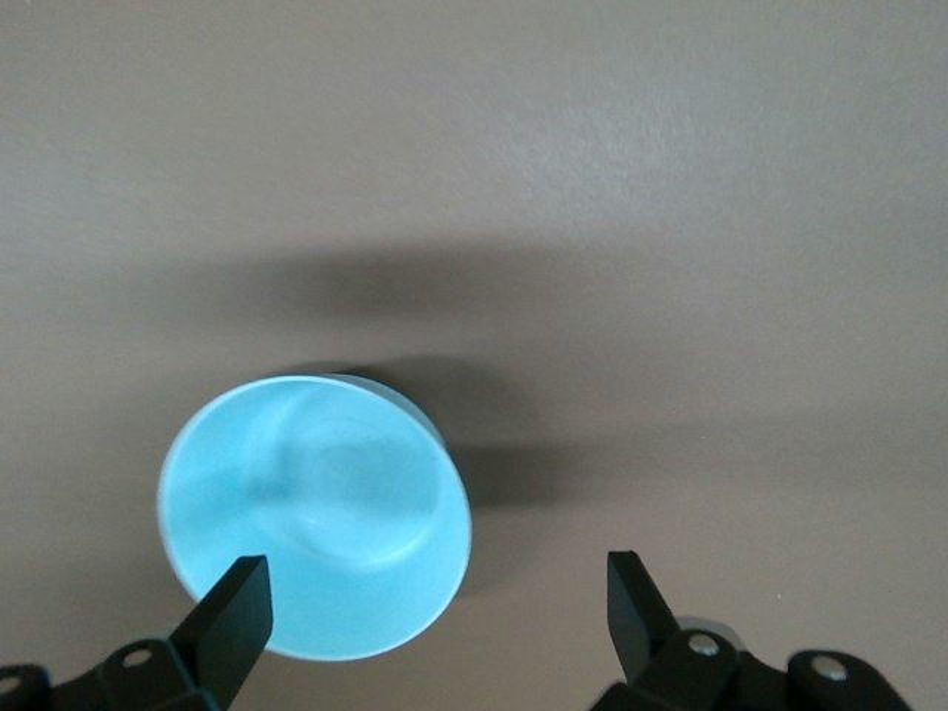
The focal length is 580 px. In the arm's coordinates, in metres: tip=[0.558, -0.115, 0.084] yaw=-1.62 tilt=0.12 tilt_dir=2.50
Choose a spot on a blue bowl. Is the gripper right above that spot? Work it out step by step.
Blue bowl: pixel (323, 474)
Where the gripper would land: (466, 442)
Offset right in the image ≈ -0.065 m
Offset up in the image ≈ -0.015 m
Image right, in the arm's axes = (cos(yaw), sin(yaw)) = (cos(-1.62), sin(-1.62)) = (-0.049, -0.999)
Image up, in the arm's axes = (-sin(yaw), cos(yaw)) = (0.999, -0.049)
Move = offset right × image right + offset up × image up = -0.065 × (-0.049, -0.999) + (-0.015) × (0.999, -0.049) = (-0.012, 0.066) m
Goal = tip + move = (0.558, -0.115) + (-0.012, 0.066) = (0.546, -0.049) m
Length of the move = √((-0.012)² + 0.066²) = 0.067 m
Lined up (within 0.02 m)? 0.067 ≥ 0.02, so no
